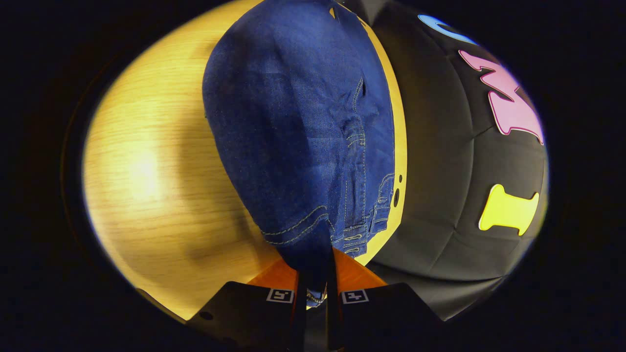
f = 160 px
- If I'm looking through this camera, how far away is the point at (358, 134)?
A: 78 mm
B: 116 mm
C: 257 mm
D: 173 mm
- D
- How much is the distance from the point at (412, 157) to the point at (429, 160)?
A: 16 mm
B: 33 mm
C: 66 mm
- C
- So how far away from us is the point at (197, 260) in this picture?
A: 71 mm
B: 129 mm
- A
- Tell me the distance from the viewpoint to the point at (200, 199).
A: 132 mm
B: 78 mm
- B
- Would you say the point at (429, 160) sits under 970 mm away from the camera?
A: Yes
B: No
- A
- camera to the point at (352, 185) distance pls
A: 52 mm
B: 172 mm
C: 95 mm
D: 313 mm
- B
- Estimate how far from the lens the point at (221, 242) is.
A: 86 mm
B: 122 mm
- A
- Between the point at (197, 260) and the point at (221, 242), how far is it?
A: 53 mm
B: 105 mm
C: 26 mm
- C
